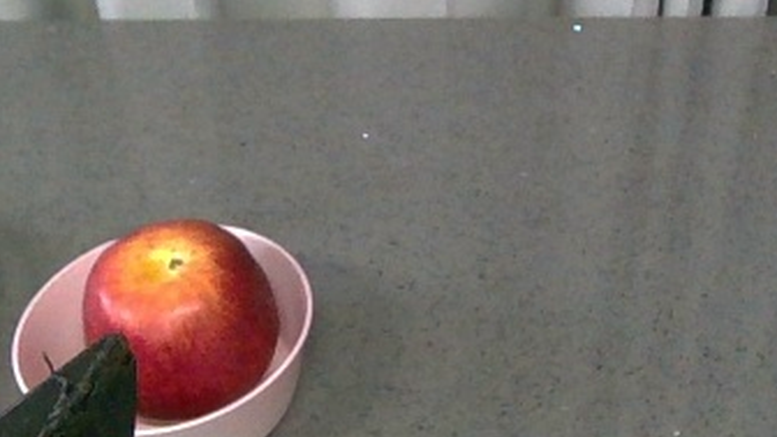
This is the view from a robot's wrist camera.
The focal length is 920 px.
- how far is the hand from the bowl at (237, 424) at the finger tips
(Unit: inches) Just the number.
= 11.2
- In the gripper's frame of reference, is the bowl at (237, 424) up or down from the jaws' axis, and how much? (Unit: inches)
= down: 7.9
